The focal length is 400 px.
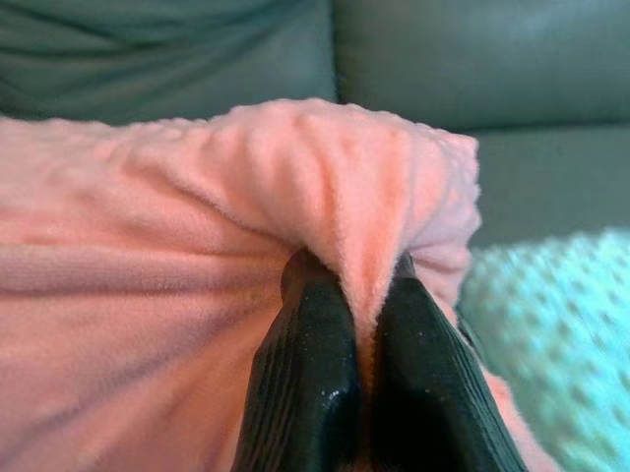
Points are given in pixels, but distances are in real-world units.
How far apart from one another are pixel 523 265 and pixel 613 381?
11.0cm

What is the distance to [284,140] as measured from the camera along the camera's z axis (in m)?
0.105

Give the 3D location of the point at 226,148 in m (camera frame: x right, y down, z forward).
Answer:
(-0.025, -0.023, 0.114)

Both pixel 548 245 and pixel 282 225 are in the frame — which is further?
pixel 548 245

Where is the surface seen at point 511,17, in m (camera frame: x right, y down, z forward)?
(0.280, -0.305, 0.561)

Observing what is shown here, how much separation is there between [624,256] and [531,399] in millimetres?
157

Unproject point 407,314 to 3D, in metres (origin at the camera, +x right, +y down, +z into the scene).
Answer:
(0.015, 0.014, 0.066)

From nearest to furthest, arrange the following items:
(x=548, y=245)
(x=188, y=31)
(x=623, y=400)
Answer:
1. (x=623, y=400)
2. (x=548, y=245)
3. (x=188, y=31)

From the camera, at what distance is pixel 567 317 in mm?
297

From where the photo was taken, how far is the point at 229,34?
0.521 metres

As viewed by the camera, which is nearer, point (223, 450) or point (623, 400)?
point (223, 450)

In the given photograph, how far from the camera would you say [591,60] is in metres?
0.587

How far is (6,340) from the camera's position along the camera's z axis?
0.305 ft

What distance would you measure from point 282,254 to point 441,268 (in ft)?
0.160

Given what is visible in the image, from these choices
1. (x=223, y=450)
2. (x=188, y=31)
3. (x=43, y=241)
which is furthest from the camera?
(x=188, y=31)

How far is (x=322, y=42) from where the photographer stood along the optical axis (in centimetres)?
58.1

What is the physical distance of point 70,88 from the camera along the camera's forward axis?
1.621 feet

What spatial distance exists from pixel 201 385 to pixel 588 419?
0.893ft

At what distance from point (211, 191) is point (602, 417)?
291 mm

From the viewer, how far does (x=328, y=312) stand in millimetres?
65

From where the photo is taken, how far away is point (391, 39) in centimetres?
56.6

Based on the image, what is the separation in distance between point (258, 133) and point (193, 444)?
0.080m

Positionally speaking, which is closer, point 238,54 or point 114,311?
point 114,311
